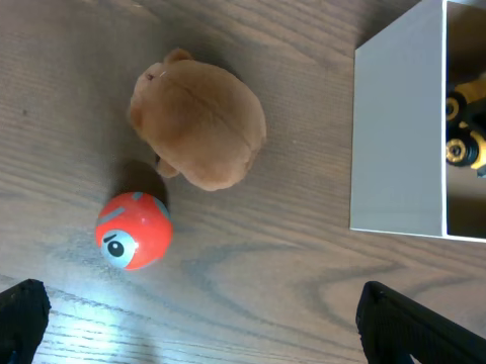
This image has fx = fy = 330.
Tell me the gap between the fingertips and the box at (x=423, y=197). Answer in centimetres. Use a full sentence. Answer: The straight-line distance between the gripper tips and the box at (x=423, y=197) is 22 centimetres.
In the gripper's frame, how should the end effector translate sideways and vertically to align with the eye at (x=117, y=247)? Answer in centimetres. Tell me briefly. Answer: The gripper should go 6 centimetres left and 7 centimetres down.
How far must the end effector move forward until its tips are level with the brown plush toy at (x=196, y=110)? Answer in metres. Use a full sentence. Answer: Looking down the gripper's axis, the fingertips are behind the brown plush toy at (x=196, y=110) by 0.15 metres.
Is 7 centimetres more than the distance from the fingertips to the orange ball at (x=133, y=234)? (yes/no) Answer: No.
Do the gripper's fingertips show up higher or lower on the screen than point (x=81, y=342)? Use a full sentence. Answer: In the photo, the gripper's fingertips appear higher than point (x=81, y=342).
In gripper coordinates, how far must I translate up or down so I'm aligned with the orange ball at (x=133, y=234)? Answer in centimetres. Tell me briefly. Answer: It's 6 centimetres down in the gripper's frame.
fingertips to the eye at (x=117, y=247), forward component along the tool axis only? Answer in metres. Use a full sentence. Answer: In the gripper's forward direction, the gap from the tips to the eye at (x=117, y=247) measures 0.12 metres.
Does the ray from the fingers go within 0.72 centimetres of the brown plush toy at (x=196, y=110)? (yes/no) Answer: No.
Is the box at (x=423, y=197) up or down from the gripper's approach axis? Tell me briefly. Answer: Move down.
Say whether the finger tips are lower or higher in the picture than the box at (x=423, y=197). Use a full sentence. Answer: The finger tips are lower in the picture.
